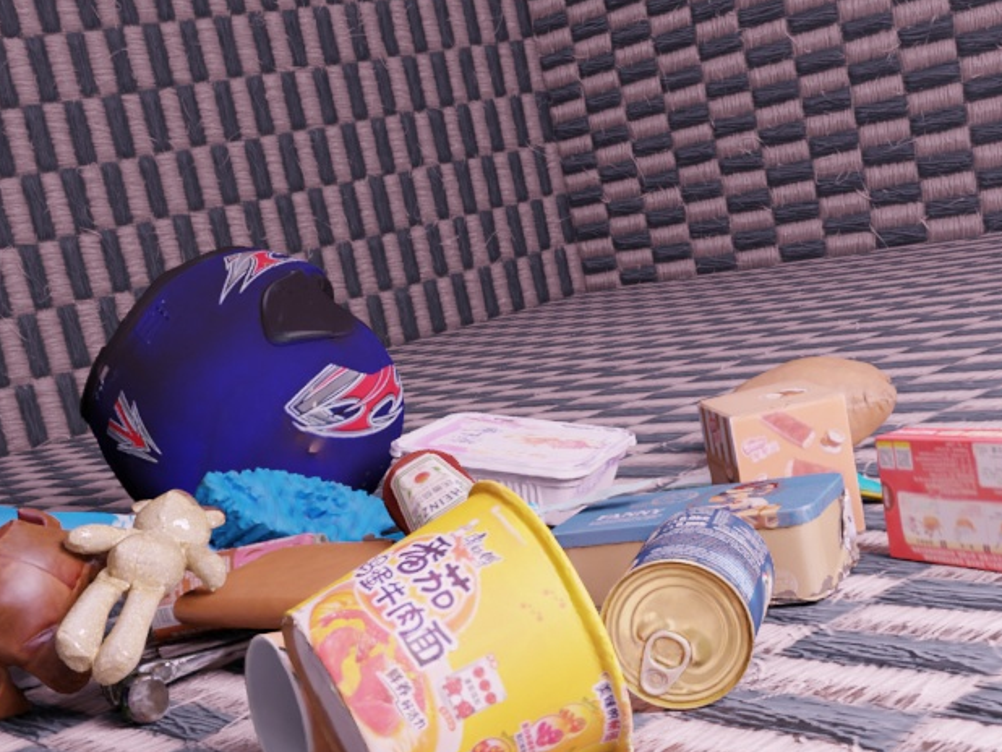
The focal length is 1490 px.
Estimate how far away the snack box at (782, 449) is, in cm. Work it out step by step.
Edge pixels: (706, 458), (854, 458)
Actual size ≈ 9.8 cm
Size in pixels = 854 - 706 = 148 px
Depth = focal length * actual size / size in pixels = 1490 * 9.8 / 148 = 98.7 cm
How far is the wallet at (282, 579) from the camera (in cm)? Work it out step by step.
Edge pixels: (175, 617), (390, 541)
Actual size ≈ 14.7 cm
Size in pixels = sqrt((390 - 175)^2 + (617 - 541)^2) = 228 px
Depth = focal length * actual size / size in pixels = 1490 * 14.7 / 228 = 96.1 cm
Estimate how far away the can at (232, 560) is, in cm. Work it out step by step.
Edge pixels: (155, 634), (311, 532)
Actual size ≈ 13.5 cm
Size in pixels = sqrt((311 - 155)^2 + (634 - 532)^2) = 186 px
Depth = focal length * actual size / size in pixels = 1490 * 13.5 / 186 = 108.1 cm
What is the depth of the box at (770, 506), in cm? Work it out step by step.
Edge pixels: (570, 561), (855, 534)
Actual size ≈ 17.2 cm
Size in pixels = sqrt((855 - 570)^2 + (561 - 534)^2) = 286 px
Depth = focal length * actual size / size in pixels = 1490 * 17.2 / 286 = 89.6 cm
